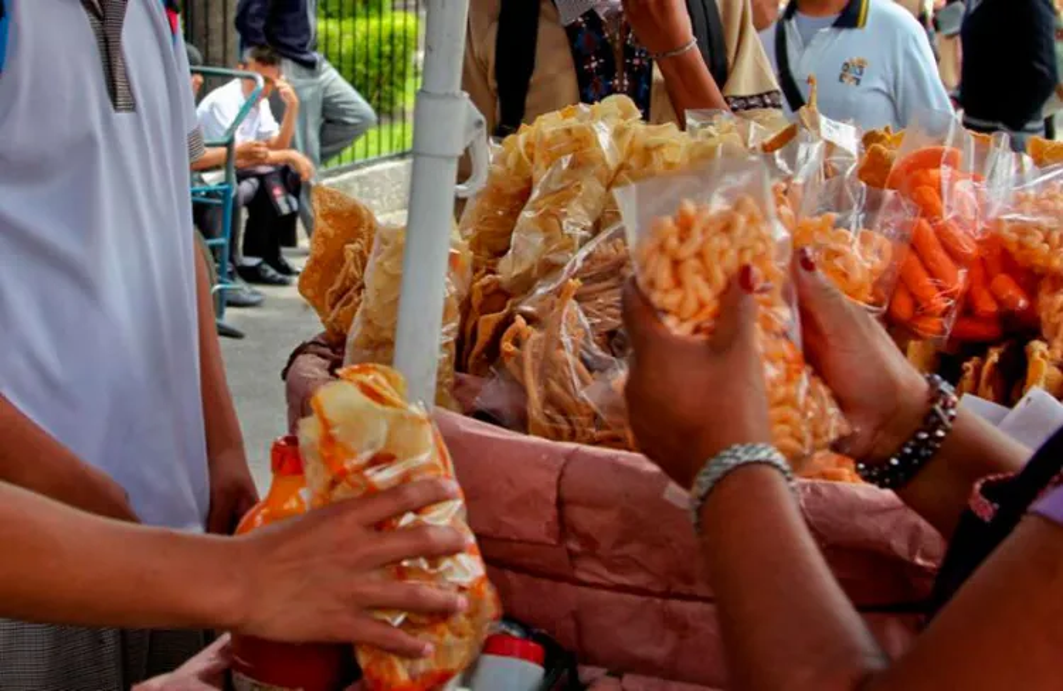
I need the width of the bag of pork rinds near [706, 265]. Answer in m.
=> approximately 0.10 meters
camera to the silver bracelet near [729, 465] distance pls
Answer in m.
=> approximately 1.24 meters
How long is the bag of pork rinds near [706, 265], measured along its longest visible side, in m?
=> approximately 0.21 meters
What's the z-distance of the black and white beaded bracelet near [917, 441] from the camera, in m?
=> approximately 1.44 meters
How wide does the silver bracelet near [729, 465] measure, in m?
=> approximately 0.06 meters
Please, the length of the black and white beaded bracelet near [917, 441], in m?
=> approximately 0.09 meters
